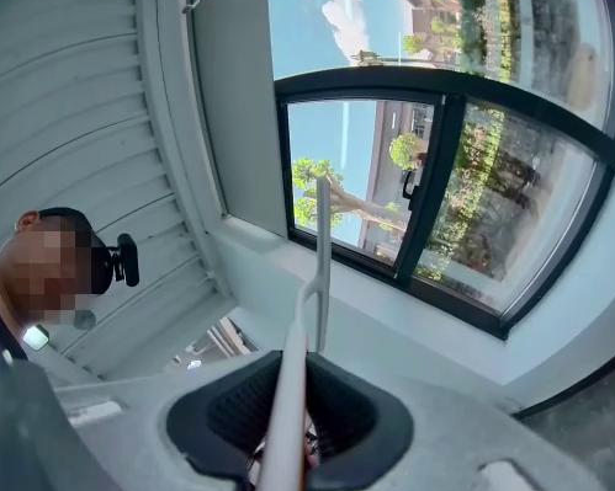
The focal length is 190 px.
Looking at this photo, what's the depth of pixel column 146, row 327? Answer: The range from the camera to pixel column 146, row 327 is 146.0 cm.
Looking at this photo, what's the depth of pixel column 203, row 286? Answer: The range from the camera to pixel column 203, row 286 is 195.3 cm.
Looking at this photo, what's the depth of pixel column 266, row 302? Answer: The range from the camera to pixel column 266, row 302 is 144.5 cm.
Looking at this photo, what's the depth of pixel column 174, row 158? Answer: The range from the camera to pixel column 174, row 158 is 117.8 cm.
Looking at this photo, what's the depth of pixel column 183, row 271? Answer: The range from the camera to pixel column 183, row 271 is 169.3 cm.
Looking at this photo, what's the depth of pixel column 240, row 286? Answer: The range from the camera to pixel column 240, row 286 is 169.6 cm.
